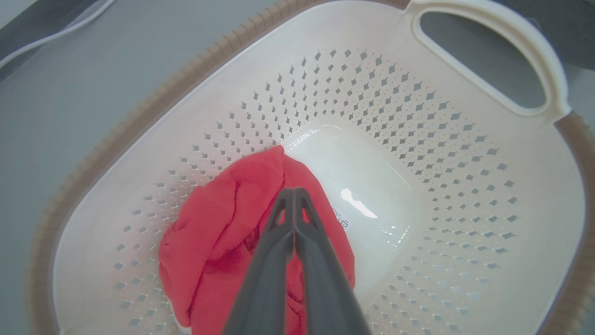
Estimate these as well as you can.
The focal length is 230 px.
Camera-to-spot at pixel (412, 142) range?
20.5 centimetres.
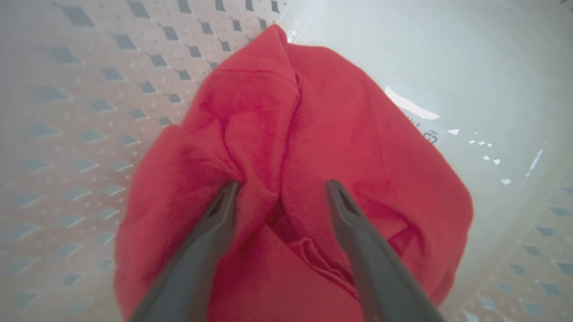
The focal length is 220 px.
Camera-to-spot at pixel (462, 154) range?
13.5 centimetres.
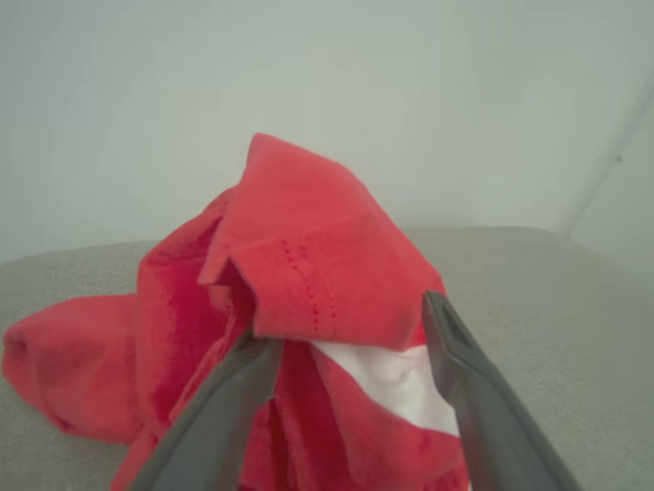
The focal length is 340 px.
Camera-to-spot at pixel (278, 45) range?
44.8 centimetres.
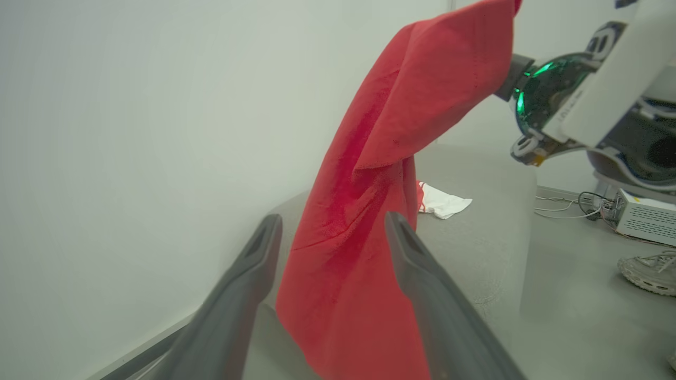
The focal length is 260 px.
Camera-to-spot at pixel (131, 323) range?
58.3 centimetres.
